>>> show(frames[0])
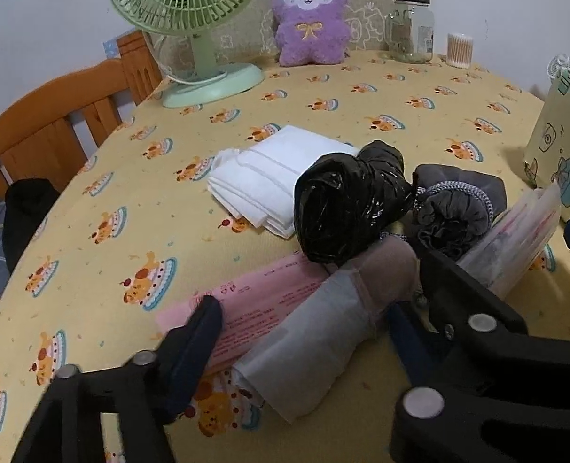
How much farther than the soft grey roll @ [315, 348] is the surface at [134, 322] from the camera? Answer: Around 41 mm.
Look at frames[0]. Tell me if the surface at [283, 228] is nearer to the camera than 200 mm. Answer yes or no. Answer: Yes.
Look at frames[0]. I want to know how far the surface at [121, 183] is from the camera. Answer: Around 242 mm.
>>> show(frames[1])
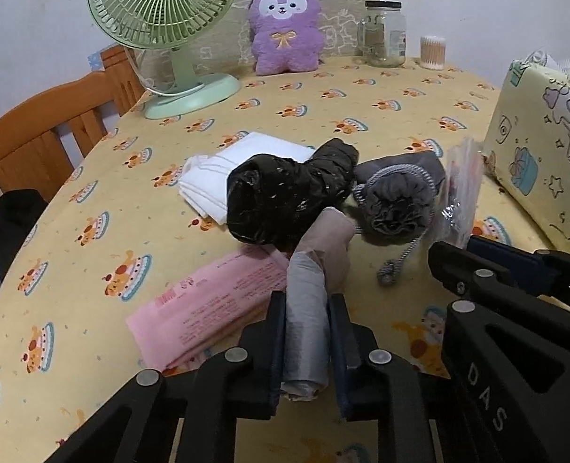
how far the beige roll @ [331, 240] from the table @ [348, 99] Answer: Around 275 mm.
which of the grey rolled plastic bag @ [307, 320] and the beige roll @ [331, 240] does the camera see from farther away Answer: The beige roll.
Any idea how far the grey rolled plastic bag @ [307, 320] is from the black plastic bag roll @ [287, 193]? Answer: Around 59 mm.
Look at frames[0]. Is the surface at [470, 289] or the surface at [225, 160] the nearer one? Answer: The surface at [470, 289].
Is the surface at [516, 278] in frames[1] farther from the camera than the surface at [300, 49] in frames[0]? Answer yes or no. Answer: No.
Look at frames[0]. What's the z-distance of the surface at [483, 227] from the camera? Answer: Around 112 mm.
